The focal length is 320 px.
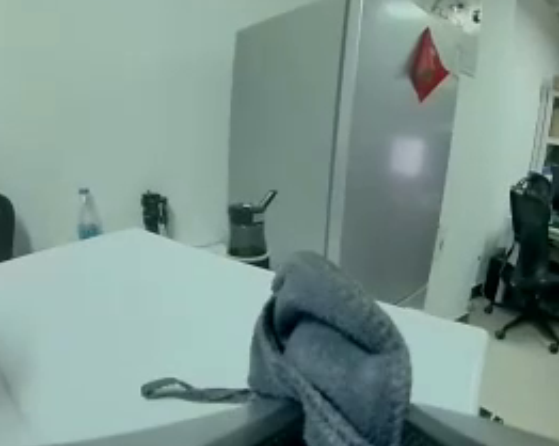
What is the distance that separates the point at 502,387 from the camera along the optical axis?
50.95 inches

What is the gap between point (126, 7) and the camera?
3.069 feet

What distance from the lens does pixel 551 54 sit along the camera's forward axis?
206.9cm

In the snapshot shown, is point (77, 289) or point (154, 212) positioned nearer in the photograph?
point (77, 289)

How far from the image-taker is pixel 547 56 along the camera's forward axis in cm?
203.6

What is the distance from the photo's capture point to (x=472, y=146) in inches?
58.23

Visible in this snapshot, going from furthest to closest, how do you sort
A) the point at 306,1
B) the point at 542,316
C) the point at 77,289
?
the point at 542,316 → the point at 306,1 → the point at 77,289

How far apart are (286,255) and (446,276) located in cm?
120.6

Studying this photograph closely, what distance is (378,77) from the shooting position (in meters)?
0.666

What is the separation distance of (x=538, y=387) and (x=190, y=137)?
2054 mm

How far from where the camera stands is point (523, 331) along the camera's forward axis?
172.7 cm

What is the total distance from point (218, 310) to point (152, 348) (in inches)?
2.45

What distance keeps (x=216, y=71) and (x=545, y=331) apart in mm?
2429

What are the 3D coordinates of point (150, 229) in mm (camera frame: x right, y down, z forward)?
(-442, 19, 1110)

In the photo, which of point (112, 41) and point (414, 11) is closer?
point (414, 11)

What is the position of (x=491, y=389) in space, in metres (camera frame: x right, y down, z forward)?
(1.064, 0.876, 1.296)

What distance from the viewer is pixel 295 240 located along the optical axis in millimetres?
860

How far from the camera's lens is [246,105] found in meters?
0.994

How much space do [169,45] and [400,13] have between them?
0.751m

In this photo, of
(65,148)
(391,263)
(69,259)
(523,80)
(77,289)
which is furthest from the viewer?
(523,80)

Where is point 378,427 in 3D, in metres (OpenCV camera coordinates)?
(0.024, 0.054, 0.072)

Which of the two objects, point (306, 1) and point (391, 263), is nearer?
point (391, 263)
